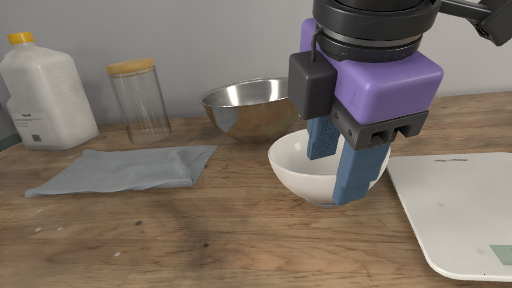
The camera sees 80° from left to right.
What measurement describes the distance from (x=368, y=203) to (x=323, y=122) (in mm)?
165

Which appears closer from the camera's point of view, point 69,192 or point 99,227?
point 99,227

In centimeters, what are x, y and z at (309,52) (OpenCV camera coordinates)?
(3.6, -6.1, 20.3)

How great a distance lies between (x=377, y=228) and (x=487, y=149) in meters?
0.264

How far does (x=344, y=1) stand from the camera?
0.548 ft

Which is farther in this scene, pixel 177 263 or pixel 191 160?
pixel 191 160

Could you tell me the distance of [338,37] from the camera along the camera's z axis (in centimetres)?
17.2

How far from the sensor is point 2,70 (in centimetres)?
67.4

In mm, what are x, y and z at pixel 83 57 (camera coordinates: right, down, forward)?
(-477, -239, 841)

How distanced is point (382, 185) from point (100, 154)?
1.876 ft

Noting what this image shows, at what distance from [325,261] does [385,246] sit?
2.55 inches

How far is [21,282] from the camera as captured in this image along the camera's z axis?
337mm

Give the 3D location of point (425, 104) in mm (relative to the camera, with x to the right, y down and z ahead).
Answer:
(101, -23, 180)

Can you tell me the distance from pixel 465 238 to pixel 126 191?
1.512ft

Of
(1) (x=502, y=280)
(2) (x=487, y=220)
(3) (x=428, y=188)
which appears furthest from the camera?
(3) (x=428, y=188)

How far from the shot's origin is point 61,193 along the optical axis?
0.509m

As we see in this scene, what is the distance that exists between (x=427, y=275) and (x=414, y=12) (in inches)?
9.12

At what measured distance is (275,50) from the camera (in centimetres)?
74.3

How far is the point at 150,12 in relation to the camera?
2.489ft

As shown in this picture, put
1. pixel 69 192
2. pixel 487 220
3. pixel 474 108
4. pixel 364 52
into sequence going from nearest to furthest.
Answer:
1. pixel 364 52
2. pixel 487 220
3. pixel 69 192
4. pixel 474 108

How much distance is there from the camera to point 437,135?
0.529 m

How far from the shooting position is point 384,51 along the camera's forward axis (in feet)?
0.547

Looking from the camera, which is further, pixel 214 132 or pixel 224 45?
pixel 224 45
